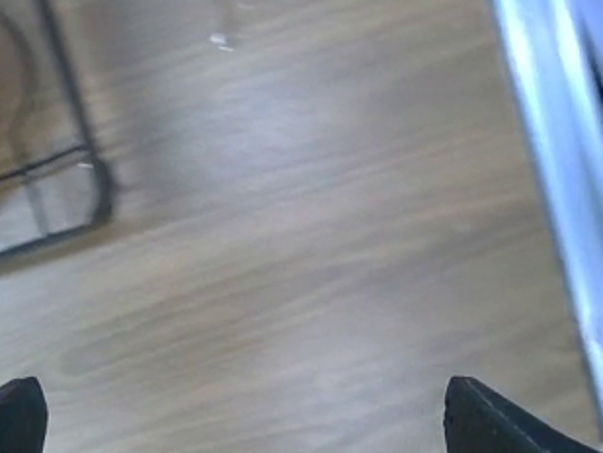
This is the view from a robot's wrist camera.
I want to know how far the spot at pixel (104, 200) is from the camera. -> 36.0 cm
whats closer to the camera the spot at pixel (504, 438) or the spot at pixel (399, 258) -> The spot at pixel (504, 438)
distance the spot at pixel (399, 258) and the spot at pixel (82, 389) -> 16.8 cm
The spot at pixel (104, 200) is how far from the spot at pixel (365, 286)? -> 13.2 cm
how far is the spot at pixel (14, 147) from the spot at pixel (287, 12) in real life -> 14.4 cm
